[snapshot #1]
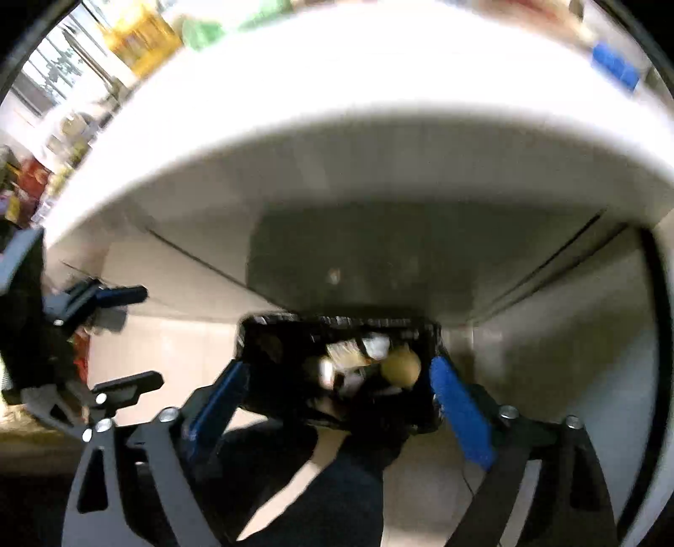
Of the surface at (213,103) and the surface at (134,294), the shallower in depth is the surface at (213,103).
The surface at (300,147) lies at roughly 9.2 centimetres from the camera.
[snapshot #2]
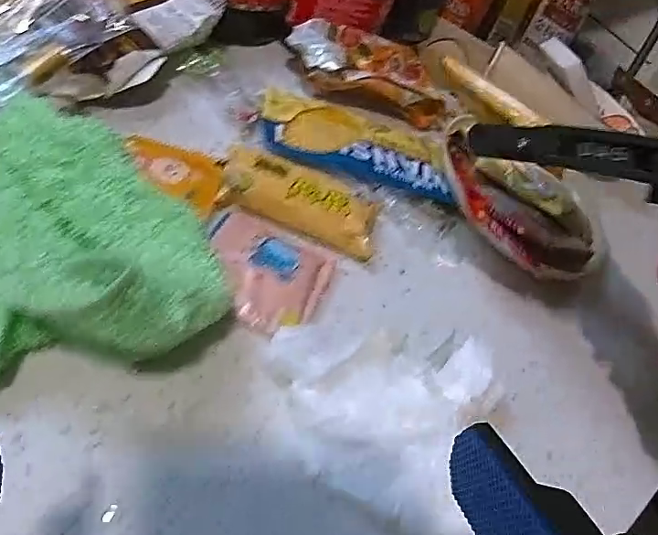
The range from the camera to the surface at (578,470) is 25.8 centimetres.
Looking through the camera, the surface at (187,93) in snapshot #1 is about 11.0 centimetres away.
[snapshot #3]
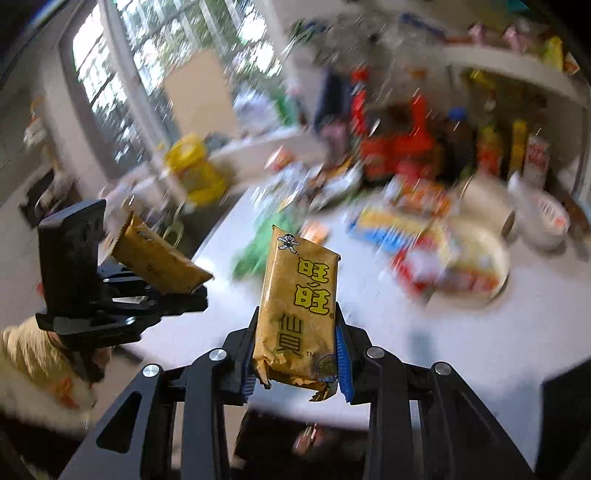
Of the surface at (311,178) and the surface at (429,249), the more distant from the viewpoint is the surface at (311,178).
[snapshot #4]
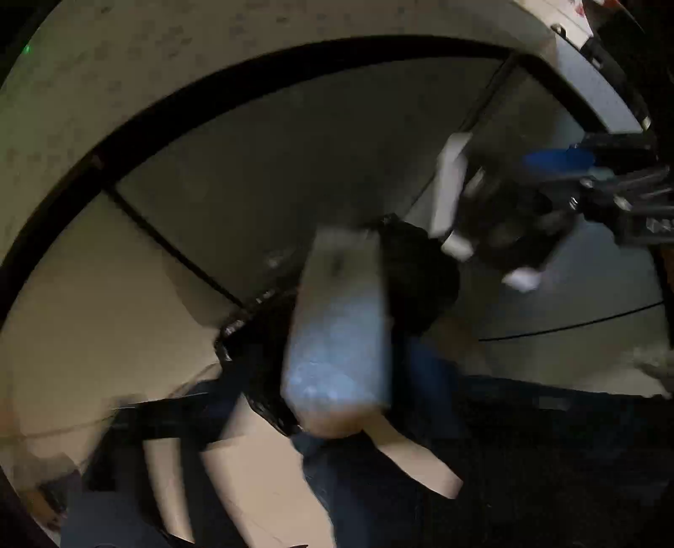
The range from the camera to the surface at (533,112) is 23.1 centimetres.
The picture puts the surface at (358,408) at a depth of 7.5 centimetres.
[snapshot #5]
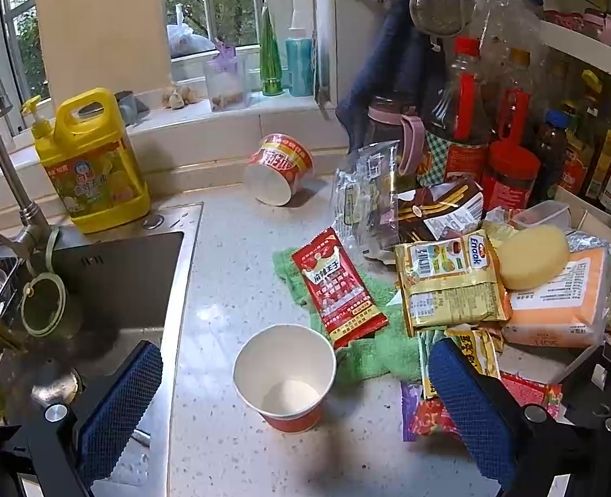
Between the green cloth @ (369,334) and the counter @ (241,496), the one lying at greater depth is the green cloth.
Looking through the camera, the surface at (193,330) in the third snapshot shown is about 32.0 centimetres away.
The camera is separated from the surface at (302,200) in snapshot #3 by 42.9 centimetres.
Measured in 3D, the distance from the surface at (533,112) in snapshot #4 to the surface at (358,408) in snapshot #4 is 41.3 centimetres.
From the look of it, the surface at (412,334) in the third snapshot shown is 22.6 centimetres from the camera.
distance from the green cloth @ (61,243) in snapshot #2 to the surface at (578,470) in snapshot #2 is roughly 26.8 centimetres
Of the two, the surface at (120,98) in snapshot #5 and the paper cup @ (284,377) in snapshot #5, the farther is the surface at (120,98) in snapshot #5.
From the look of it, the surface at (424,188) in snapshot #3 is 35.5 centimetres from the camera.
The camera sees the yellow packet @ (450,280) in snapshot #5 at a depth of 28.5 centimetres.
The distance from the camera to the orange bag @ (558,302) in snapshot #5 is 22.2 centimetres.
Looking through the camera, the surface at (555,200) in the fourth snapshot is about 8.7 centimetres away.
